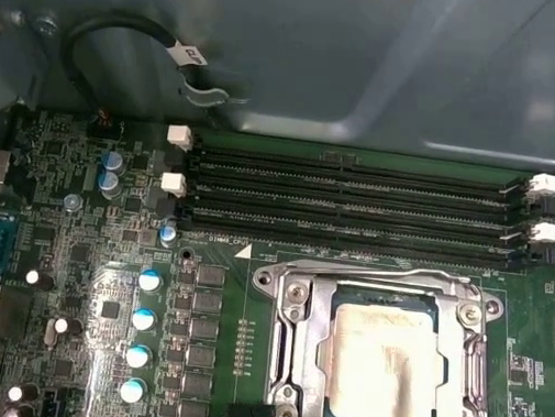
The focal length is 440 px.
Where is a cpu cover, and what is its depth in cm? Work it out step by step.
Position in the image: (373, 282)
Edges: (268, 368), (485, 368)
Apparent size = 485 - 268 = 217 px
Physical size: about 8.3 cm
Depth = focal length * physical size / apparent size = 440 * 8.3 / 217 = 16.8 cm
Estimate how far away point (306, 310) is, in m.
0.170
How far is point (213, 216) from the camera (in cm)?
17.8
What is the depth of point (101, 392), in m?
0.164
